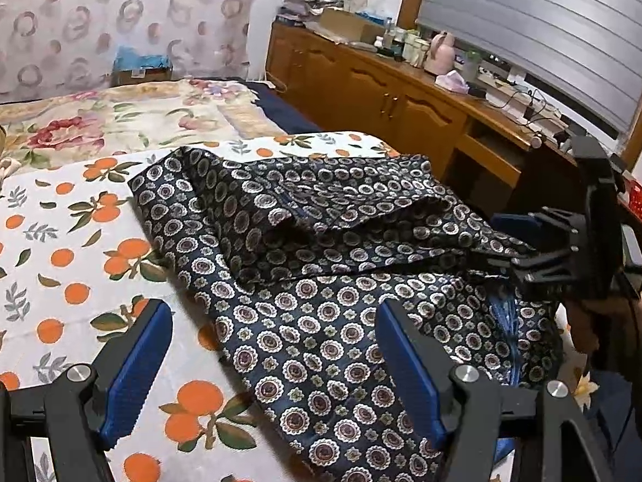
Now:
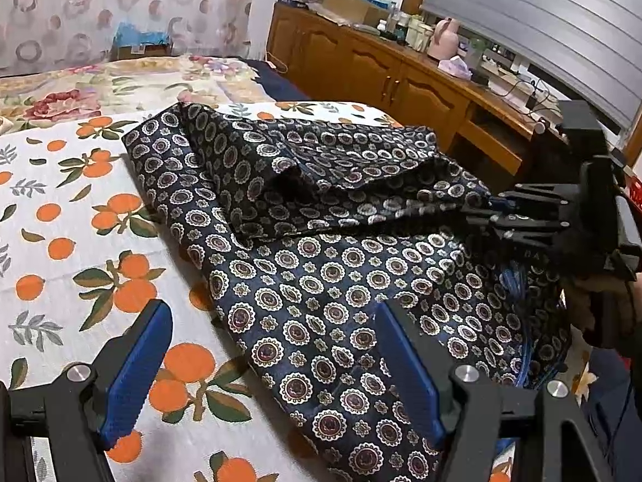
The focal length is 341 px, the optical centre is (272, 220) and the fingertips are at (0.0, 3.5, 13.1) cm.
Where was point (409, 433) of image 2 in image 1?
[397, 458]
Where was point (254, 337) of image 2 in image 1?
[257, 376]
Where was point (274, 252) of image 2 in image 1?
[274, 295]
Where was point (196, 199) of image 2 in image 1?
[201, 247]
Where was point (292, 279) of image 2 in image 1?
[291, 320]
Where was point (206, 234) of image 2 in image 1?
[211, 281]
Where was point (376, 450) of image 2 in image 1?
[365, 473]
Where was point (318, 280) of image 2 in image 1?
[315, 320]
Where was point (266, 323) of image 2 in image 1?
[267, 363]
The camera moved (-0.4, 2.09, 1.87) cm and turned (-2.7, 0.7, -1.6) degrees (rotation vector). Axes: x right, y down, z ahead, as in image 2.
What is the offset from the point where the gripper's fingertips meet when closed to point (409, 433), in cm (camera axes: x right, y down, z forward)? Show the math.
Same point in image 1: (397, 458)
Lens distortion: too large to triangulate
Estimated depth ≈ 13.3 cm
Right of the camera ≈ 6.7 cm
Down from the camera ≈ 10.4 cm
Offset = (right, down, depth) - fingertips = (6.7, 10.4, 13.3) - (0.0, 3.5, 13.1) = (6.7, 6.9, 0.2) cm
Between the fingers? no
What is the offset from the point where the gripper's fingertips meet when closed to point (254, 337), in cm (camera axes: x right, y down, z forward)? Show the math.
Same point in image 1: (257, 376)
Lens distortion: too large to triangulate
Estimated depth ≈ 17.1 cm
Right of the camera ≈ -0.9 cm
Down from the camera ≈ 6.1 cm
Offset = (right, down, depth) - fingertips = (-0.9, 6.1, 17.1) - (0.0, 3.5, 13.1) = (-0.9, 2.6, 4.0) cm
Between the fingers? no
